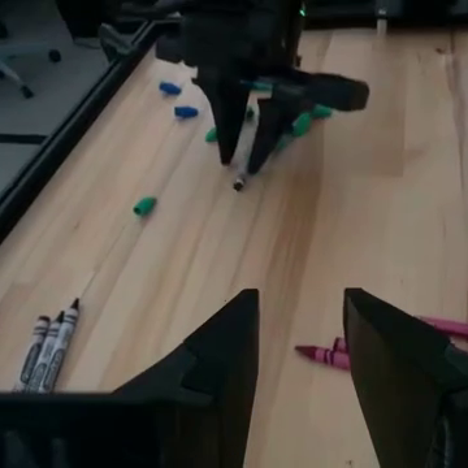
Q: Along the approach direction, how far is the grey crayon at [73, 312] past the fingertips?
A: 17.4 centimeters.
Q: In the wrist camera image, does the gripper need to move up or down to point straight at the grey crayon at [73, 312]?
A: Down.
